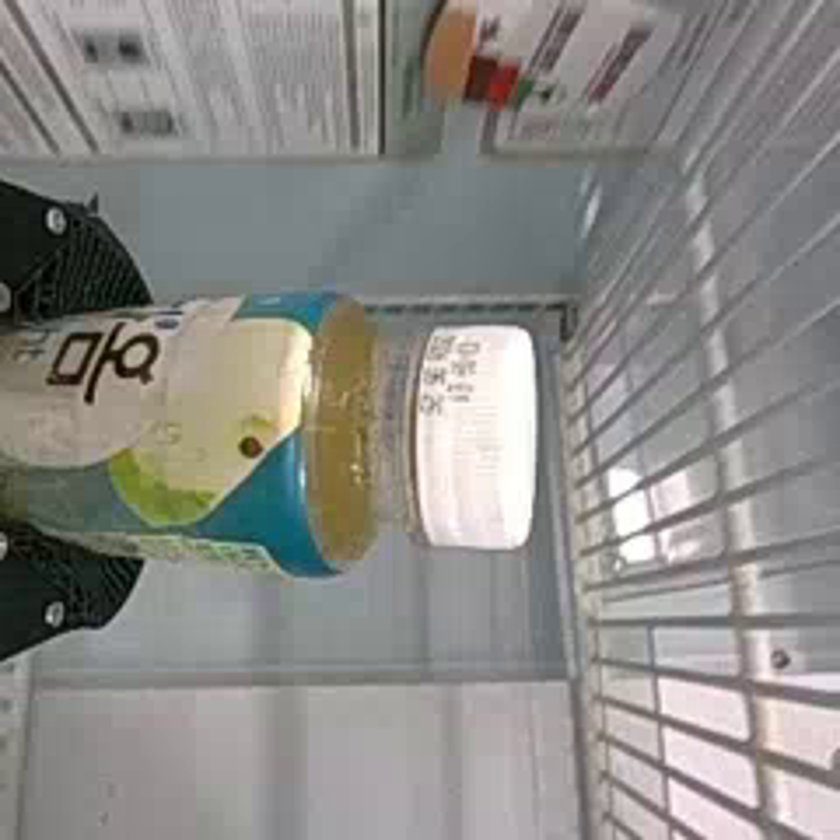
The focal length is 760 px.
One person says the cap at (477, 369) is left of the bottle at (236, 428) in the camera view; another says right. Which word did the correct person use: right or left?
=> right
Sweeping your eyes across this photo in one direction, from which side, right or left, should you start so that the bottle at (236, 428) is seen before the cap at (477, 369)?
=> left
